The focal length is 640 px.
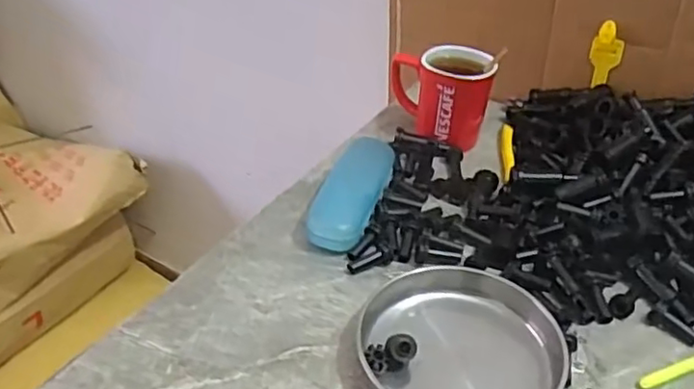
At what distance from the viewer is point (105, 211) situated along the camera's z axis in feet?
3.88

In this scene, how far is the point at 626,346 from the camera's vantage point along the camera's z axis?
48.0 centimetres

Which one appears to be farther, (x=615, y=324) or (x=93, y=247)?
(x=93, y=247)

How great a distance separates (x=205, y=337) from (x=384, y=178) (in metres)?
0.23

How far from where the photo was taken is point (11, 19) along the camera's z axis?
147.6cm

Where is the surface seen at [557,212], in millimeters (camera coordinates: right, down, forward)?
(186, 16, 562)

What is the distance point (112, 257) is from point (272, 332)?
929 millimetres

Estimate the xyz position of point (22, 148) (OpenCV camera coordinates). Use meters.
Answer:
(-0.691, -0.098, 1.360)

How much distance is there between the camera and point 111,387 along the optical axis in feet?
1.40

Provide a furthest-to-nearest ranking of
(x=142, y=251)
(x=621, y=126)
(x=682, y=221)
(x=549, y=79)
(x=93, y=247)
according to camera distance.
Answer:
(x=142, y=251) > (x=93, y=247) > (x=549, y=79) > (x=621, y=126) > (x=682, y=221)

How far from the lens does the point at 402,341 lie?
44.1 cm

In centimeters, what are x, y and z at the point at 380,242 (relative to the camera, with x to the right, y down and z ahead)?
(2.9, 4.1, 54.6)

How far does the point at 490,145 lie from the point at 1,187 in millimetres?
972

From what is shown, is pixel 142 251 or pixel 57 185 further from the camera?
pixel 142 251

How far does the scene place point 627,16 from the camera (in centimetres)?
66.9

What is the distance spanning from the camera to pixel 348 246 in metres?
0.54

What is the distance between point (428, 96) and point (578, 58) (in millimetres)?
185

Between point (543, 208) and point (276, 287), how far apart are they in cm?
25.0

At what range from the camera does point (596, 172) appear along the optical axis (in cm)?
57.3

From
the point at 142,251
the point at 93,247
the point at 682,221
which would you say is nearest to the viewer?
the point at 682,221

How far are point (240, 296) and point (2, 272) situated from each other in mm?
744

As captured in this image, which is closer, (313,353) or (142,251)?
(313,353)

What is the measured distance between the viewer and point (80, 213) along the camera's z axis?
1137mm
